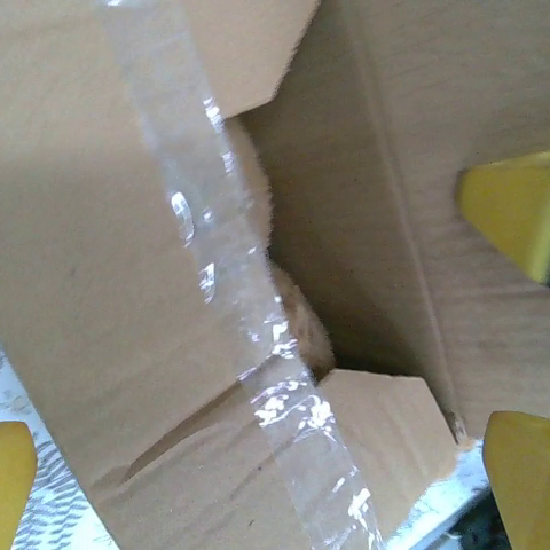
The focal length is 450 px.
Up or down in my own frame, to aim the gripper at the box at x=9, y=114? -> up
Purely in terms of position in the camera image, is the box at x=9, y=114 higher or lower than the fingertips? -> higher
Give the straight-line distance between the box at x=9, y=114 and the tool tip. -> about 0.086 metres
